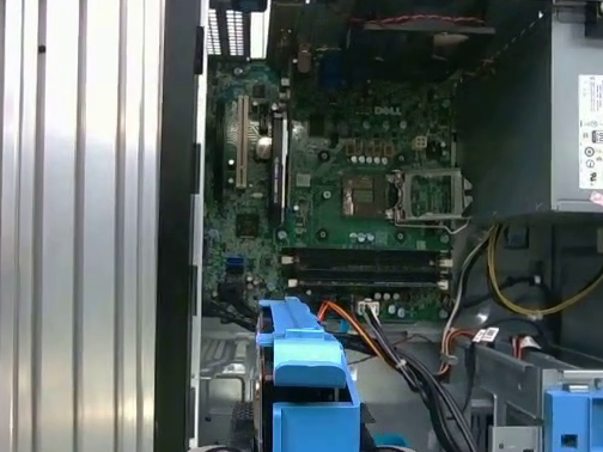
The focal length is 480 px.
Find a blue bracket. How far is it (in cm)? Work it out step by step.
Position in the image: (315, 433)
Edge pixels: (273, 411), (359, 403)
Size in pixels = sqrt((359 - 273)**2 + (411 - 403)**2) = 86 px
Real size ~ 2.1 cm
Depth = focal length * real size / size in pixels = 480 * 2.1 / 86 = 11.7 cm
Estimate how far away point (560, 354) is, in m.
0.393
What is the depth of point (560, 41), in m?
0.319
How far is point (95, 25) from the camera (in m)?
0.469
